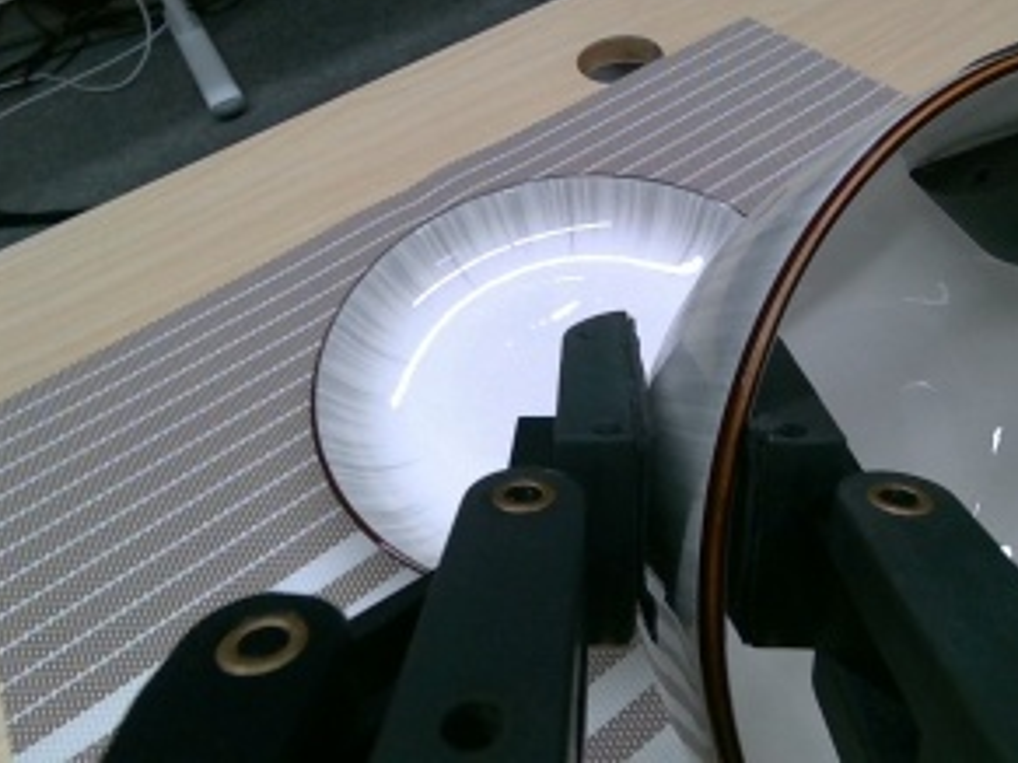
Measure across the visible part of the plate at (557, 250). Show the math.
True size ≈ 17.1 cm
Opposite edges: (332, 482), (652, 183)
Size in the image = √((652 − 332)² + (482 − 183)²) = 438 px
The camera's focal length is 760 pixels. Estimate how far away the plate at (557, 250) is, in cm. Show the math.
Depth = focal length × true size / size in the image = 760 × 17.1 / 438 = 29.7 cm
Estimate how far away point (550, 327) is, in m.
0.306
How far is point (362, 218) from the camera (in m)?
0.369
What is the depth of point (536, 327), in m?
0.306
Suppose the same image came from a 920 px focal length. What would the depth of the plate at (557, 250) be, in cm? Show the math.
Depth = focal length × true size / size in the image = 920 × 17.1 / 438 = 35.9 cm
